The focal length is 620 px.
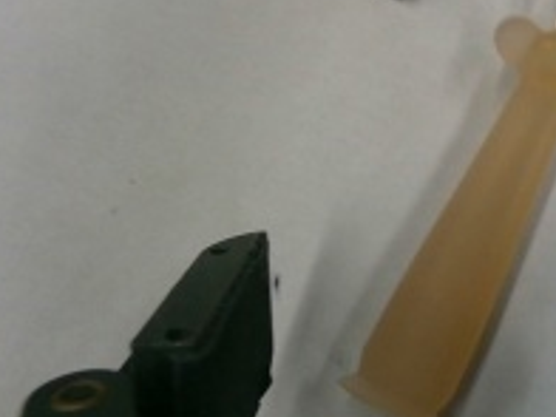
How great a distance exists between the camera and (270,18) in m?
0.139

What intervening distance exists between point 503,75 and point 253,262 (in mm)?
74

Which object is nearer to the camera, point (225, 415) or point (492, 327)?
point (225, 415)

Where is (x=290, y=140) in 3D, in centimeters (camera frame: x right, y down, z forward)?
(0.3, -1.4, 13.3)

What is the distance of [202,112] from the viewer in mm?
138

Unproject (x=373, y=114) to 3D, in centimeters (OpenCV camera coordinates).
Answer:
(2.1, -2.0, 13.1)

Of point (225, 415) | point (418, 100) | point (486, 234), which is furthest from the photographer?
point (418, 100)

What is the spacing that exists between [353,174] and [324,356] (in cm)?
3.8

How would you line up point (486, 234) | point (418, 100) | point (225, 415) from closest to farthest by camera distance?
point (225, 415) < point (486, 234) < point (418, 100)

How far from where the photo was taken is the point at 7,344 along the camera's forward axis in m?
0.135

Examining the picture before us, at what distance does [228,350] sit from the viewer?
0.074m

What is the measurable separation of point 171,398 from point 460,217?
6.5 cm

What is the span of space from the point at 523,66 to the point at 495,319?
50 mm

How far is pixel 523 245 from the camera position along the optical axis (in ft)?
0.391

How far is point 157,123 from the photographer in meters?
0.139

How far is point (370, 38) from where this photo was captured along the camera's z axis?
0.134m

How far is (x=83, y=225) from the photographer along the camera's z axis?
0.137 metres

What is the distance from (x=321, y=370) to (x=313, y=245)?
25 mm

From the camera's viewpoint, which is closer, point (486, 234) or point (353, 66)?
point (486, 234)

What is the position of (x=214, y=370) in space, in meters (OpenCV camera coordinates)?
(-0.007, 0.018, 0.070)

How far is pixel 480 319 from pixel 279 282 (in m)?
0.042

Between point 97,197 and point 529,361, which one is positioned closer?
point 529,361

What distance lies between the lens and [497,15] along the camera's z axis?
13.0 centimetres
